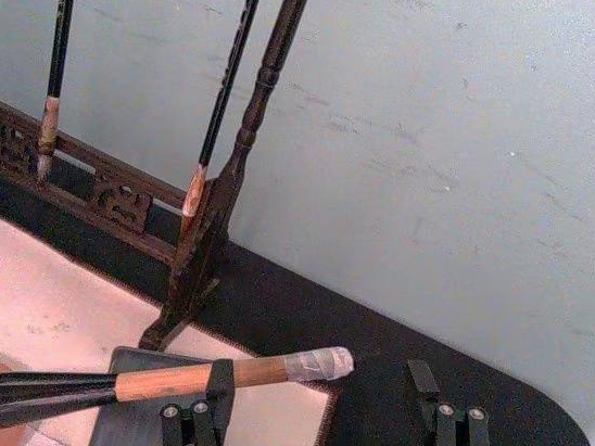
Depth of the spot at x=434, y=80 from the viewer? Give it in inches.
15.1 inches

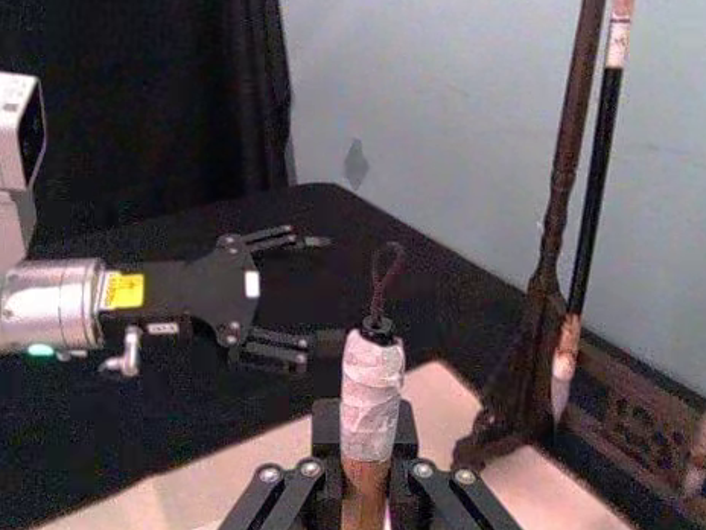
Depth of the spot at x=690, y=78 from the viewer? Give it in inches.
16.3 inches

